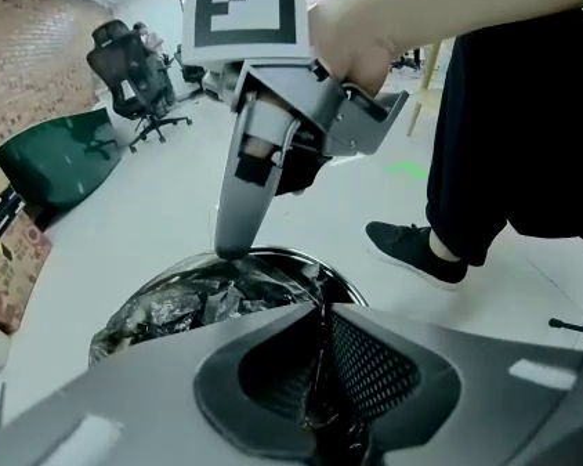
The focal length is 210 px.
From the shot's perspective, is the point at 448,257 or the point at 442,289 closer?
the point at 448,257

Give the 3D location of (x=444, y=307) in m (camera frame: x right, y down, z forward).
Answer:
(0.346, 0.185, 0.402)

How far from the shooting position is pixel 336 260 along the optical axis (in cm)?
56.2

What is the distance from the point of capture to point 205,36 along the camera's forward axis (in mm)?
73

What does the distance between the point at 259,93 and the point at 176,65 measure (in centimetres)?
509.3

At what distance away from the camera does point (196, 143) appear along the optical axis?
4.852ft

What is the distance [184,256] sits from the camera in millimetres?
695

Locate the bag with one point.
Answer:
(185, 307)

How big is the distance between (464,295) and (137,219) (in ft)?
4.28

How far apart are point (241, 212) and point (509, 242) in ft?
2.42

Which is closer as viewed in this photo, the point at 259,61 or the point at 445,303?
the point at 259,61

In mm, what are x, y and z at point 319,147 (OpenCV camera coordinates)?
(20, -63, 145)

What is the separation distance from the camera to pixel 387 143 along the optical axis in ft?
3.06

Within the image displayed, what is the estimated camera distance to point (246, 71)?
86 millimetres

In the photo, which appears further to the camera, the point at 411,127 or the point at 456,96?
the point at 411,127

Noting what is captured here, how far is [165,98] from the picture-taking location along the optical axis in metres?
1.68

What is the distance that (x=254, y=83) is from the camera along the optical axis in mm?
95

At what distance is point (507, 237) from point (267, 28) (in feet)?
2.52
